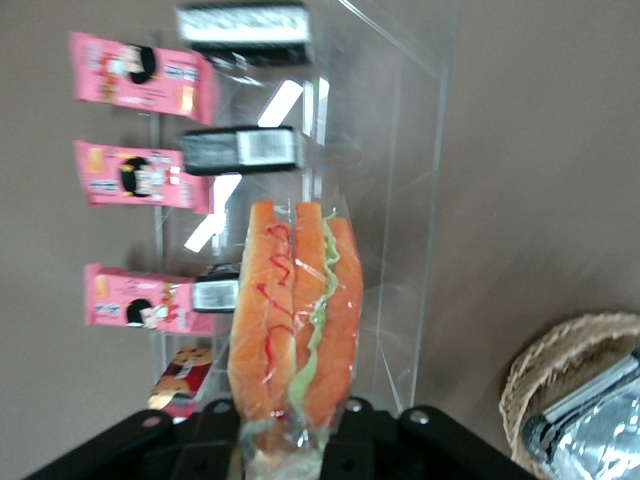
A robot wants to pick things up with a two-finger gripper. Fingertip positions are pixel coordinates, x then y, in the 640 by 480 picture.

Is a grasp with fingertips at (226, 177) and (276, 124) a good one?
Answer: No

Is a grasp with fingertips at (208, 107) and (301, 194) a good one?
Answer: Yes

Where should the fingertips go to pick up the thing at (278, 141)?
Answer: [[247, 113], [254, 188]]

